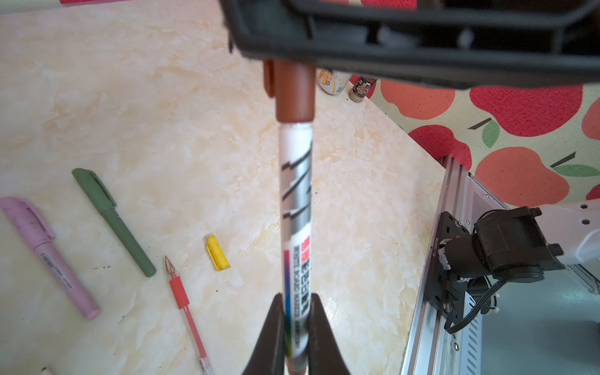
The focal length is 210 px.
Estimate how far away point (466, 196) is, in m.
0.520
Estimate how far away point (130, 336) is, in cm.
19.8
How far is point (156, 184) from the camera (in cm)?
26.6
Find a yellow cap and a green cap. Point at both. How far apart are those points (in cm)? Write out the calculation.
Yellow cap: pixel (217, 257), depth ≈ 24.7 cm
Green cap: pixel (90, 184), depth ≈ 23.0 cm
Gap in the image plane ≈ 15.5 cm
Depth gap = 24.7 − 23.0 = 1.7 cm
Straight-line distance = √(gap in the image plane² + depth gap²) = √(15.5² + 1.7²) = 15.6 cm
